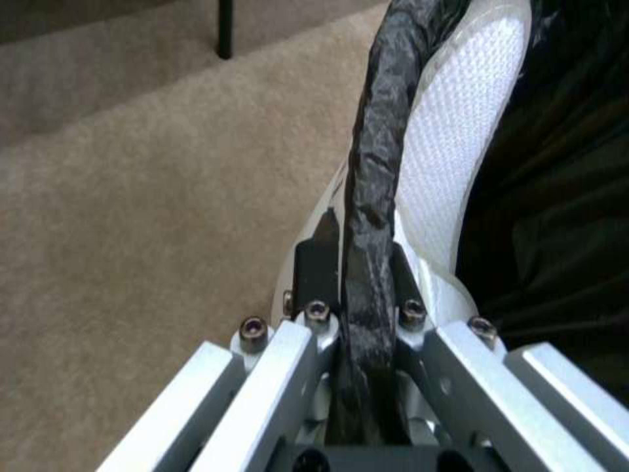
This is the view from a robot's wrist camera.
### Need depth of the spot at (236, 162) from the camera. I need it in inches. Round it. Format: JSON
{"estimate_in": 19}

### Need depth of the spot at (526, 318) from the camera. I need it in inches. Round it. Format: JSON
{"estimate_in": 9}

### Need depth of the spot at (264, 297) from the camera. I need it in inches. Round it. Format: JSON
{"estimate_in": 17}

### Need depth of the spot at (156, 136) from the camera. I need it in inches. Round it. Format: JSON
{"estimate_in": 18}

### Need depth of the spot at (461, 394) from the camera. I need it in inches. Round it. Format: JSON
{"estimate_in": 3}

### Need depth of the spot at (25, 441) from the camera. I need it in inches. Round it. Format: JSON
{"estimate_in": 12}

